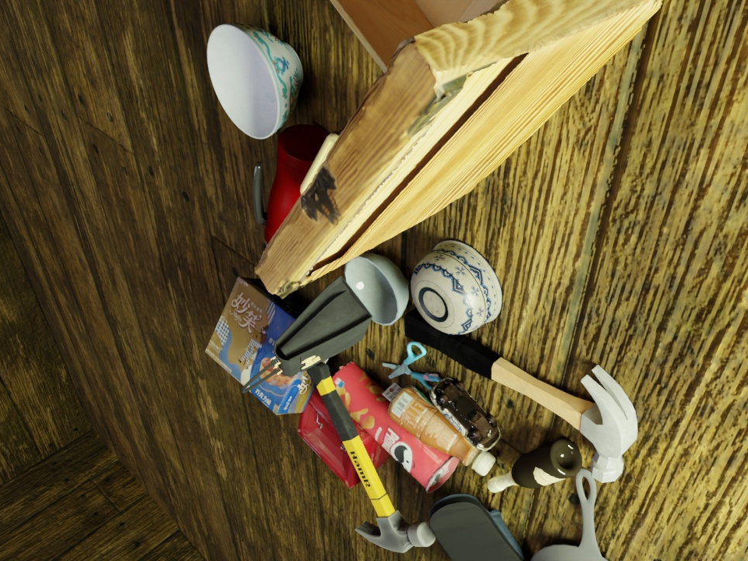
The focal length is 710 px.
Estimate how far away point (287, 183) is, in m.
0.94
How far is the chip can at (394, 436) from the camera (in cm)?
111.8
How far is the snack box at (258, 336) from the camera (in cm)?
121.5
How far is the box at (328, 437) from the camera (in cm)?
123.3
